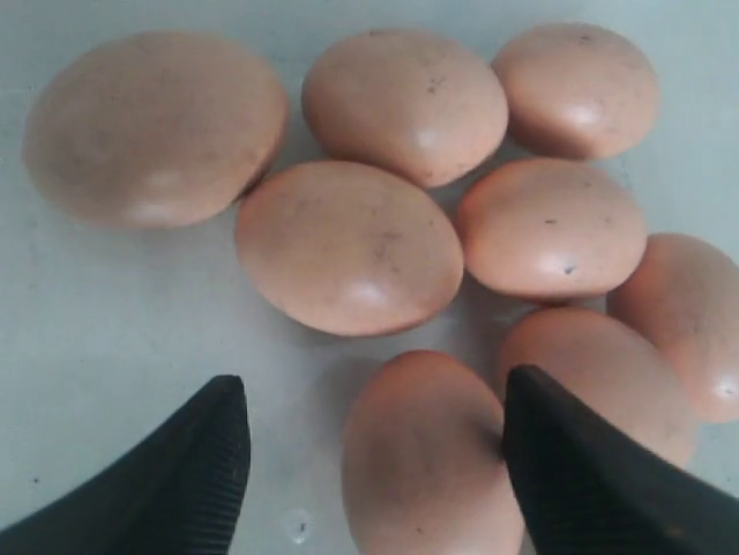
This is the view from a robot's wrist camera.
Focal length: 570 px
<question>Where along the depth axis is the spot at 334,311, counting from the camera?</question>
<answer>12.4 cm</answer>
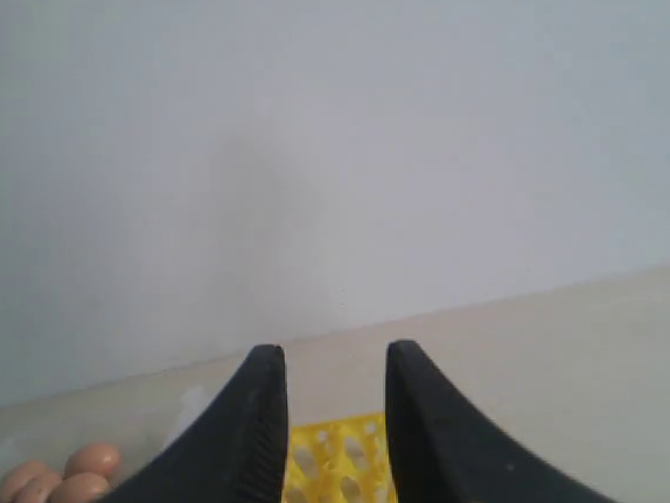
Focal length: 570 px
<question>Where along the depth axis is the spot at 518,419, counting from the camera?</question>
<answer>53.5 cm</answer>
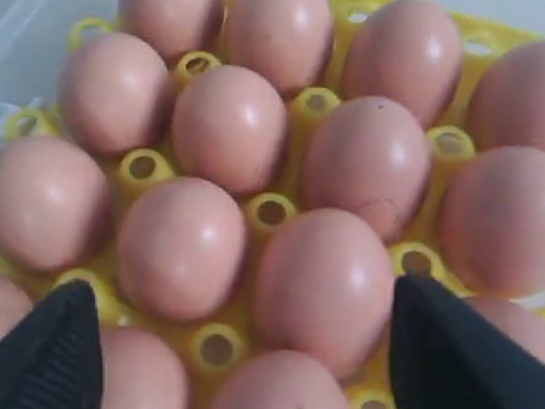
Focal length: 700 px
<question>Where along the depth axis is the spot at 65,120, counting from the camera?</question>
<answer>24.5 cm</answer>
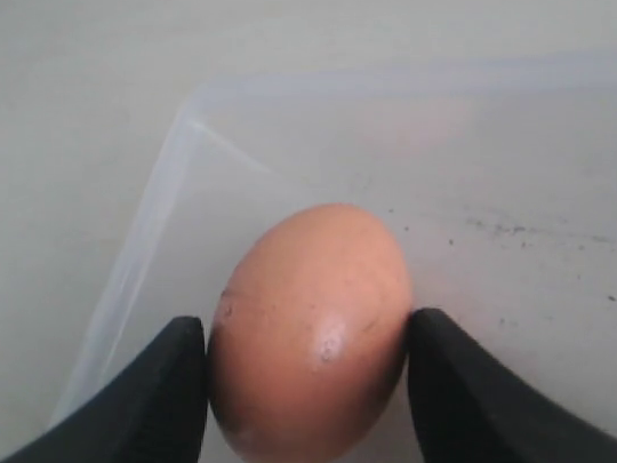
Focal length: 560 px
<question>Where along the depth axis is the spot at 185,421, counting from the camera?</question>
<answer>10.3 cm</answer>
